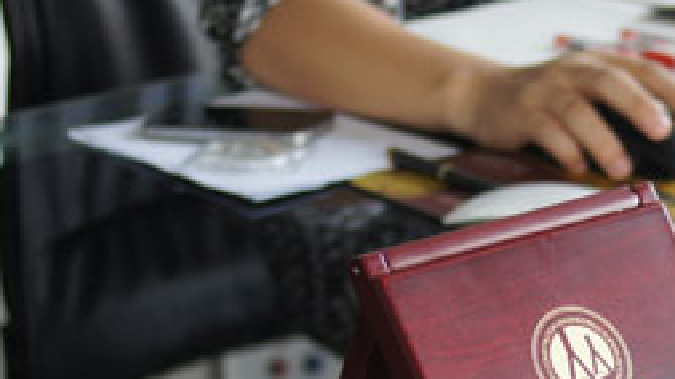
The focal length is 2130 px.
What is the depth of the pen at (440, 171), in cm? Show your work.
Edge pixels: (388, 153), (490, 189)
Actual size across the view ≈ 7.1 cm
Size in pixels = sqrt((490 - 388)^2 + (189 - 153)^2) = 108 px
Depth = focal length * actual size / size in pixels = 2130 * 7.1 / 108 = 140.0 cm
